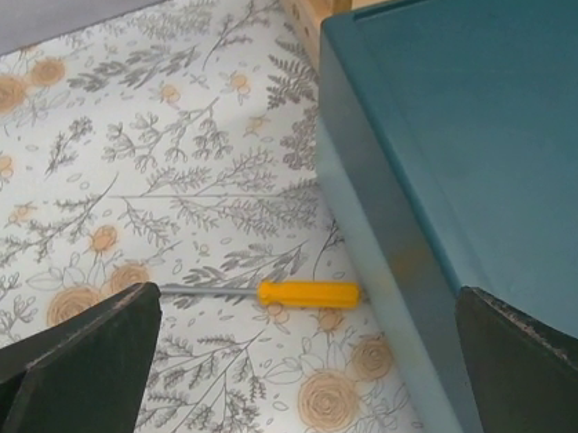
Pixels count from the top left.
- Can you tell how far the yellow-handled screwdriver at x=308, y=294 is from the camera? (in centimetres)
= 35.9
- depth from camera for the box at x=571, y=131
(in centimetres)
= 23.9
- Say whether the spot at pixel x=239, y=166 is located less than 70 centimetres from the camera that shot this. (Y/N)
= Y.
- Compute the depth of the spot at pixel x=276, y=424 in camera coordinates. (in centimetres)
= 34.1
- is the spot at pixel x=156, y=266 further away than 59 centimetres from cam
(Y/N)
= N.
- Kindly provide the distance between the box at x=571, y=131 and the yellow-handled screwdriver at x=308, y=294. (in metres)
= 0.189
